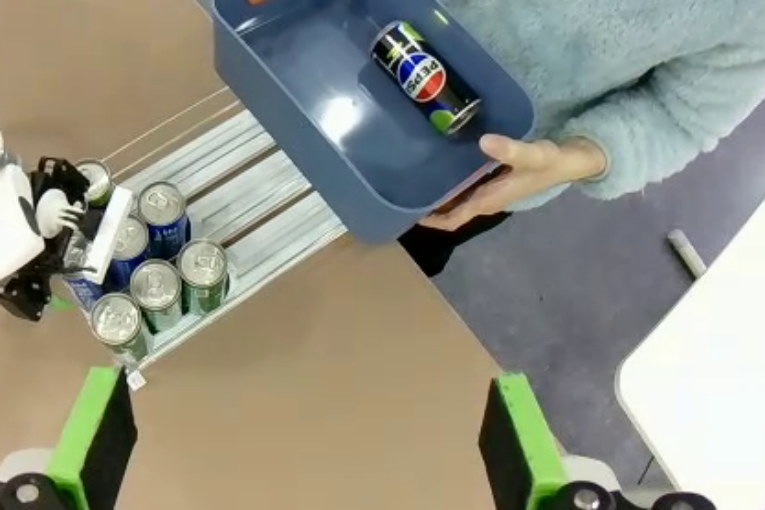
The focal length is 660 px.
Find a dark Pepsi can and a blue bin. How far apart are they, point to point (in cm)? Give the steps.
Dark Pepsi can: pixel (400, 50), depth: about 68.6 cm
Blue bin: pixel (294, 48), depth: about 73.0 cm
Difference in the image plane: about 11.4 cm
Depth difference = 73.0 - 68.6 = 4.4 cm
Total distance = sqrt(difference in the image plane^2 + depth difference^2) = sqrt(11.4^2 + 4.4^2) = 12.2 cm
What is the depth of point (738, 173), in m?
2.09
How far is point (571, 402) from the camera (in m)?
1.72
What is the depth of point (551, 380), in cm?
173.2
